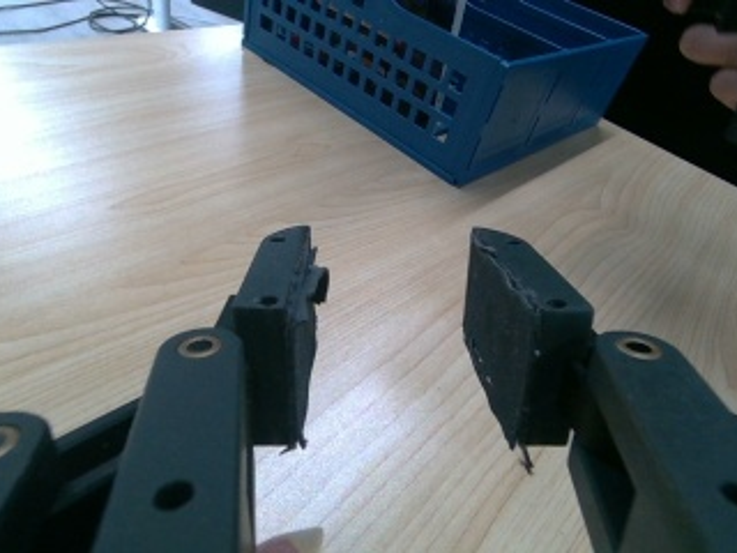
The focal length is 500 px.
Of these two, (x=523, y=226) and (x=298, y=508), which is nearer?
(x=298, y=508)

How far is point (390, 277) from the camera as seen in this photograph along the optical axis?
0.271 m

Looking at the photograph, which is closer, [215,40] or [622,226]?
[622,226]

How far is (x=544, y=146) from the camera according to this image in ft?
1.442

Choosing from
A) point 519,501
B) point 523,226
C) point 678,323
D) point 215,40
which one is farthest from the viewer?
point 215,40

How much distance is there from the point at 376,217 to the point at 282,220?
0.193ft

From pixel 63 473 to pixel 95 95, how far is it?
34.7cm

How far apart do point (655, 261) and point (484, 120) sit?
152mm

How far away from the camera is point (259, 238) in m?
0.269

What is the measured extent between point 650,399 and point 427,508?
0.139 metres

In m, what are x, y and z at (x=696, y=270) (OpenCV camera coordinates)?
(0.227, -0.004, 0.348)

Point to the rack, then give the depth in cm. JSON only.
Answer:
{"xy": [447, 79], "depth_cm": 32.9}

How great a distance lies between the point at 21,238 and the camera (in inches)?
9.12

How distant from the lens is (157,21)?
6.161ft

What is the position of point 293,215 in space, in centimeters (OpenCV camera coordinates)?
(-4.4, -3.6, 29.2)

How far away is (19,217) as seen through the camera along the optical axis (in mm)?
241

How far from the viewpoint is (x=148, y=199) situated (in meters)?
0.272

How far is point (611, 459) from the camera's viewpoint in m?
0.074
